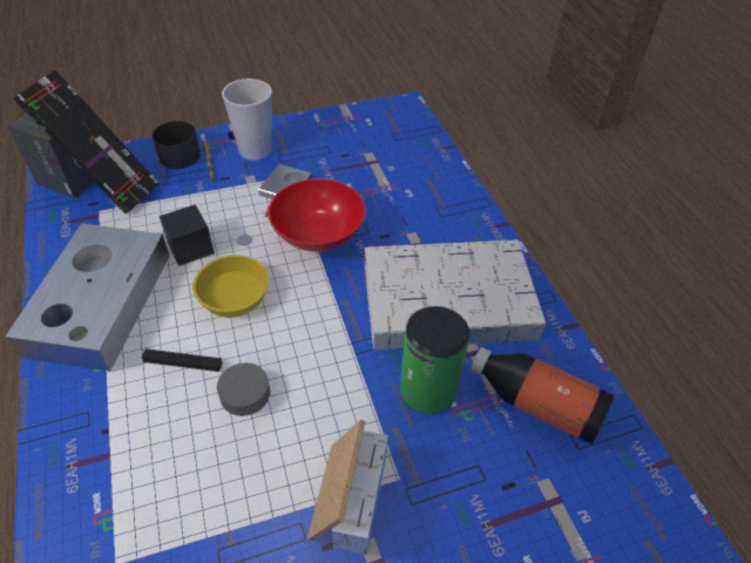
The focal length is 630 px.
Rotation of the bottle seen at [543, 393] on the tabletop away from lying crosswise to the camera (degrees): 31
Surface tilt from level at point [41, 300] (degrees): 0
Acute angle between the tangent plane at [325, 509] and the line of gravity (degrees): 25
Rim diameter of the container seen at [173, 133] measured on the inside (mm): 65
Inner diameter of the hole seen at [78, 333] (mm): 22
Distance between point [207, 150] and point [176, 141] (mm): 60
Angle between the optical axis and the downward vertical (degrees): 41
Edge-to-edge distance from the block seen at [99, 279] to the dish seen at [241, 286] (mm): 58
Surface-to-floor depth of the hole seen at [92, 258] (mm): 21
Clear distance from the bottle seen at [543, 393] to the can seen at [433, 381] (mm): 16
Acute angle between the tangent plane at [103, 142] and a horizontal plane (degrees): 50
